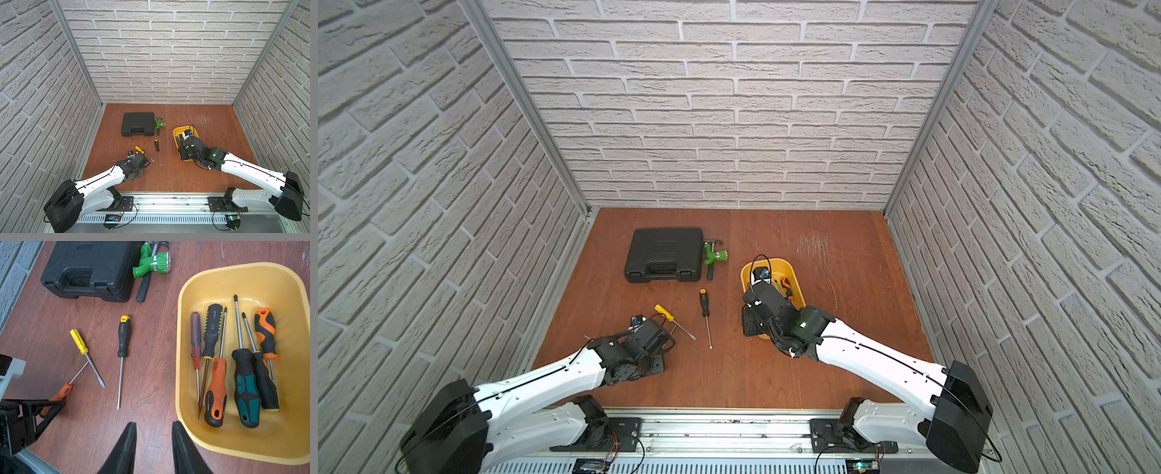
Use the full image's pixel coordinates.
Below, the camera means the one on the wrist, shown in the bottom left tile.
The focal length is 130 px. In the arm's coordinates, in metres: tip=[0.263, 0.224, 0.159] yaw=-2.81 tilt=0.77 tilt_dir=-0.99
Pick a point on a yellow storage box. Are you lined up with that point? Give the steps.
Yellow storage box: pixel (297, 381)
Going straight down, the gripper lands at: (175, 409)
Error right in the image ≈ 0.167 m
Error up in the image ≈ 0.041 m
Image right, in the arm's axes = (cos(yaw), sin(yaw)) = (cos(-2.81), sin(-2.81)) = (-0.946, -0.326)
Image up, in the arm's axes = (-sin(yaw), cos(yaw)) = (0.326, -0.946)
Move = error right × image right + error up × image up = 0.167 × (-0.946, -0.326) + 0.041 × (0.326, -0.946) = (-0.145, -0.093) m
Goal = tip + move = (0.263, 0.224) + (-0.145, -0.093) = (0.118, 0.131) m
Distance to move = √((-0.145)² + (-0.093)²) = 0.172 m
Lined up (within 0.02 m)? 0.172 ≥ 0.02, so no
